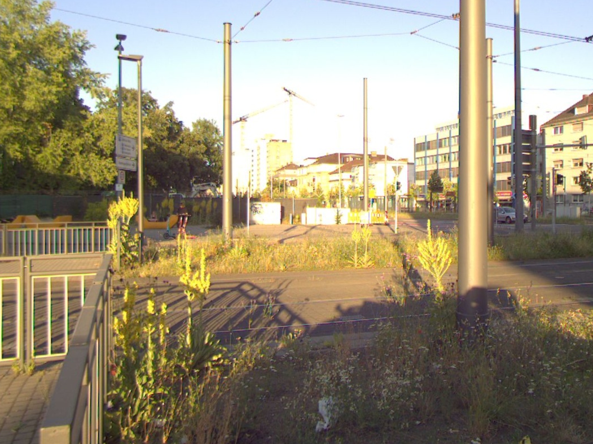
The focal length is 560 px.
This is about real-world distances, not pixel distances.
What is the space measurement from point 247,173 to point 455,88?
851 inches

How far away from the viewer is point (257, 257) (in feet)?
42.0

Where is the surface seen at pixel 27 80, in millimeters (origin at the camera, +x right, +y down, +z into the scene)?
(-23240, -11835, 49750)

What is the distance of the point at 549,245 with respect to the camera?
15383mm

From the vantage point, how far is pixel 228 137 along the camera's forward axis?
631 inches

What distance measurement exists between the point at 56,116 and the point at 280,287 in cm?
6365

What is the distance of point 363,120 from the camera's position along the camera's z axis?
40593mm

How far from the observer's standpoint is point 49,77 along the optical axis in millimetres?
55044

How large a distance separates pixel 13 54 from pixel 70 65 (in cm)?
641

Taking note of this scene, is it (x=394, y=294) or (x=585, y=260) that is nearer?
(x=394, y=294)

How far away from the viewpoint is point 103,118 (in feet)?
182

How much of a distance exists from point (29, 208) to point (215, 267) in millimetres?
38373

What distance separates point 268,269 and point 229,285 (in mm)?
2301

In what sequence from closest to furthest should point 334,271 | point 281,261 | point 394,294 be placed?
point 394,294 < point 334,271 < point 281,261

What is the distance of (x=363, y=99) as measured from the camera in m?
40.6

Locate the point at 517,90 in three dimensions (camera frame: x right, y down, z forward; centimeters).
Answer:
(1306, -745, 3163)

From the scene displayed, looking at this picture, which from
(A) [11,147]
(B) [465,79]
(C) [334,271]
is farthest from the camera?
(A) [11,147]

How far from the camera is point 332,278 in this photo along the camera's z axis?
34.8ft

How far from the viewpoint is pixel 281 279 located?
34.0 ft

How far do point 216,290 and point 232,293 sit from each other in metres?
0.44

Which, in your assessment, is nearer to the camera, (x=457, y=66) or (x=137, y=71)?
(x=457, y=66)

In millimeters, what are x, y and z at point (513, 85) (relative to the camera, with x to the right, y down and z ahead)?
(12819, -7767, 31656)

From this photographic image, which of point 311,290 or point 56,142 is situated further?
point 56,142
